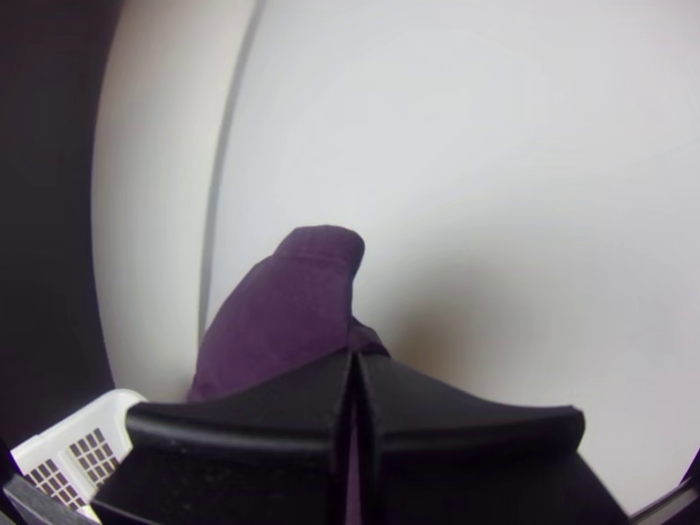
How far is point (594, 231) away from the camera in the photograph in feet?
1.07

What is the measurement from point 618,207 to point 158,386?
1.11 meters

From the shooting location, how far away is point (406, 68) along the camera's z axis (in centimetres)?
37.7

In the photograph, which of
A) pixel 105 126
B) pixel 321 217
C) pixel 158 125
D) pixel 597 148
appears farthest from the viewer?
pixel 105 126

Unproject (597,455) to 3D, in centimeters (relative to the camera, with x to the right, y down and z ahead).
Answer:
(40.4, 31.3, 36.6)

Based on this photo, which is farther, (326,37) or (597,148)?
(326,37)

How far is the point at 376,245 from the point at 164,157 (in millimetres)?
492

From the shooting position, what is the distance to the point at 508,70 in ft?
1.07

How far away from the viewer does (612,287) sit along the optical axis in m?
0.33

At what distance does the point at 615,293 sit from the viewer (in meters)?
0.33

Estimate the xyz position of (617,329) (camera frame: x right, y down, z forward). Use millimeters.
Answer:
(353, 86, 333)

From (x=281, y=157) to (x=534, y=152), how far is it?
1.161ft

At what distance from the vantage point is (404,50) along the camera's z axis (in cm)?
37.1

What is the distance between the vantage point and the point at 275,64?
17.75 inches

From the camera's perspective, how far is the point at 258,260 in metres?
0.55

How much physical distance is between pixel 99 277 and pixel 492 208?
109.8cm

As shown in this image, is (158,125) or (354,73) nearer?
(354,73)

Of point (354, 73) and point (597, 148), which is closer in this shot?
point (597, 148)

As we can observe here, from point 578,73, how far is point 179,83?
68.9cm

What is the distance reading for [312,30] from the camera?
0.41 meters

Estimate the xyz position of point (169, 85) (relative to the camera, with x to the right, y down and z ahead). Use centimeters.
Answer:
(-38.0, -37.6, 56.2)

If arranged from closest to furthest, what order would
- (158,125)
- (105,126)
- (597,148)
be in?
(597,148), (158,125), (105,126)

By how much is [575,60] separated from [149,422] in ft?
1.56
